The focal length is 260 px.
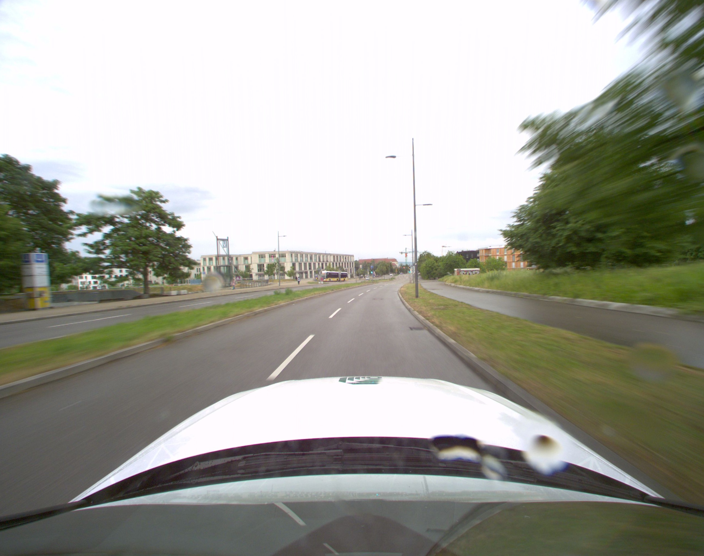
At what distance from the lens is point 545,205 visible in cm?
252

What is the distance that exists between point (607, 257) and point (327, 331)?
49.7 ft

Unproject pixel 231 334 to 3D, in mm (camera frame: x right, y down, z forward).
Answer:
(-3506, 1583, 7337)

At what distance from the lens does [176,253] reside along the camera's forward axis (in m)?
29.9

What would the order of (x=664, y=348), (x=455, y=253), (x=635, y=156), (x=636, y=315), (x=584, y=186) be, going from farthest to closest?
(x=455, y=253)
(x=636, y=315)
(x=664, y=348)
(x=584, y=186)
(x=635, y=156)

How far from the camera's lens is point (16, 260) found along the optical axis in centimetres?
1686

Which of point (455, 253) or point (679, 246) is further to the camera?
point (455, 253)

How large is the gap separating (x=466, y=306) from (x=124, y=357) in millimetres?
11104

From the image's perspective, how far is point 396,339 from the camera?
653 cm

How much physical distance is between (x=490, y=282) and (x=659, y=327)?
14.7 meters

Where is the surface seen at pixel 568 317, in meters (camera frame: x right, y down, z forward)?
(6.15, 1.18, 7.67)

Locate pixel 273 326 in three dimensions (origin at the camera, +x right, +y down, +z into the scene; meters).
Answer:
(-2.65, 1.56, 8.37)

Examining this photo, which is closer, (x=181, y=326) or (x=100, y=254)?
(x=181, y=326)

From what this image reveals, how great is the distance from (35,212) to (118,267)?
10077 mm

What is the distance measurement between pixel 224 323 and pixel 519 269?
21863 mm

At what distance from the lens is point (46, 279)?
58.8 feet

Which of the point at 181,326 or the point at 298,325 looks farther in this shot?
the point at 298,325

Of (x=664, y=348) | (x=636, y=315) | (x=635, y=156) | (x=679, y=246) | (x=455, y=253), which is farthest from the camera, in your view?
(x=455, y=253)

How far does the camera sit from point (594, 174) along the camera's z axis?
270 cm

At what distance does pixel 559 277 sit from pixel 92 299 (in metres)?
41.3

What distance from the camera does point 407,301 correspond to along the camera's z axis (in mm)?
15652

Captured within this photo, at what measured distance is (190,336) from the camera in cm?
703

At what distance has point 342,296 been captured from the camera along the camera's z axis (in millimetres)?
20919
